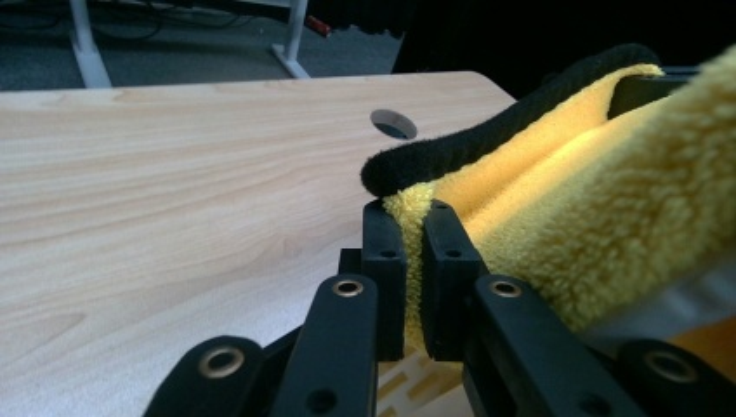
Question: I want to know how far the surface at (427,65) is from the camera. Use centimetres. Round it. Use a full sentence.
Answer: In camera coordinates, the surface at (427,65) has a depth of 134 cm.

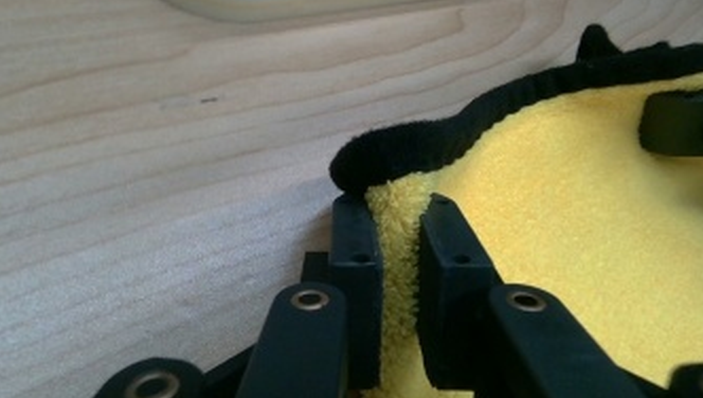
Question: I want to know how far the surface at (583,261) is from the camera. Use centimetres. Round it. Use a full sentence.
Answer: In camera coordinates, the surface at (583,261) has a depth of 13 cm.

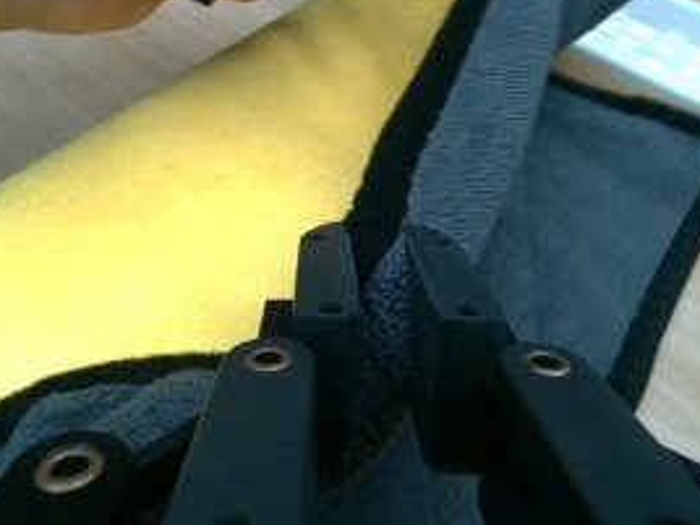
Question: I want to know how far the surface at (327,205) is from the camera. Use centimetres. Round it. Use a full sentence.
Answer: In camera coordinates, the surface at (327,205) has a depth of 17 cm.

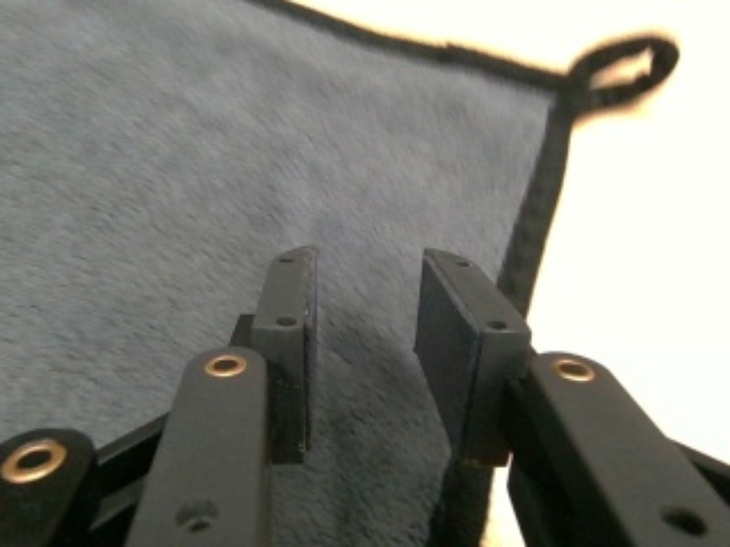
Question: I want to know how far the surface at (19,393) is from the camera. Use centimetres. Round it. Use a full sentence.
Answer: In camera coordinates, the surface at (19,393) has a depth of 10 cm.

